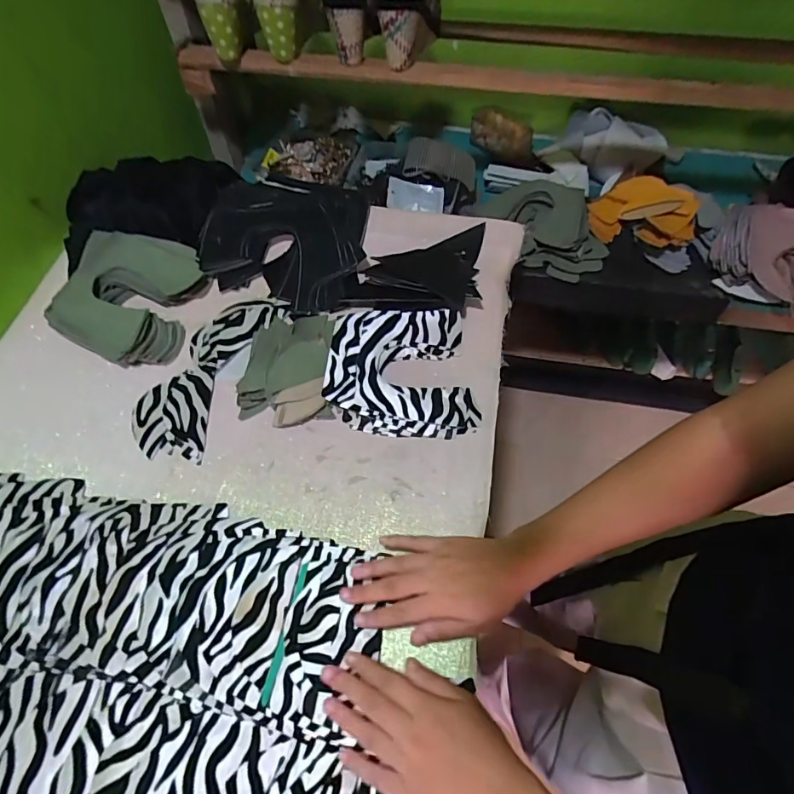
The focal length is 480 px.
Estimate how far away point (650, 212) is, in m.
0.800
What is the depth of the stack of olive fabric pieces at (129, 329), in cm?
59.4
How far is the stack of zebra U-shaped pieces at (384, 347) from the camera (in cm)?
55.6
